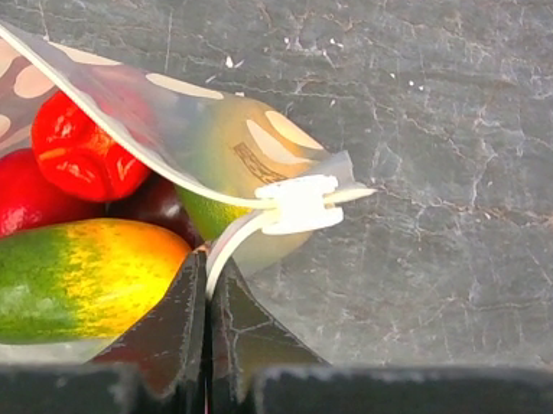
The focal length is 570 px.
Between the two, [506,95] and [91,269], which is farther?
[506,95]

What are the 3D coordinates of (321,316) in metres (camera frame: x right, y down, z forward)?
(0.028, 0.071, 0.371)

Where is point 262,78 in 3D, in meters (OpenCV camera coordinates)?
(-0.010, -0.087, 0.381)

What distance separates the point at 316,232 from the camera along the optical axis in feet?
1.23

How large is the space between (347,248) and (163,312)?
0.28 metres

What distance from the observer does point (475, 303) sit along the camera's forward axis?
0.38 meters

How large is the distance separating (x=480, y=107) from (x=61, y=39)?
289mm

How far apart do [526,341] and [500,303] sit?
0.03m

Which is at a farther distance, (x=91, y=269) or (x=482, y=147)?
(x=482, y=147)

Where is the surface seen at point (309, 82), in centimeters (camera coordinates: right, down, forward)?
(2.2, -8.4, 38.5)

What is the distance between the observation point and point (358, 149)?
1.259 feet

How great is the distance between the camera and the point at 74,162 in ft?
0.87

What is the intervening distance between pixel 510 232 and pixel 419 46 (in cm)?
13.9

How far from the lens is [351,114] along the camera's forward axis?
0.39 m

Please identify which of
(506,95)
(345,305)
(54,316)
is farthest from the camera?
(506,95)

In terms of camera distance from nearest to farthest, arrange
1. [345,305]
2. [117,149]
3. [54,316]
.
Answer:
[54,316], [117,149], [345,305]

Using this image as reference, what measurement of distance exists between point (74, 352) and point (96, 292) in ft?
0.42

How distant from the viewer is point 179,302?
0.350 feet

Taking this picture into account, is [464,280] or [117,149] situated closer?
[117,149]

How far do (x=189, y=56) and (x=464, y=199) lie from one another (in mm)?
207

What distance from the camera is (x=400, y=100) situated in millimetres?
390

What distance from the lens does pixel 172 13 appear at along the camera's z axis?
379mm

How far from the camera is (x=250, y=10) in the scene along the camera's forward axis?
0.39 meters
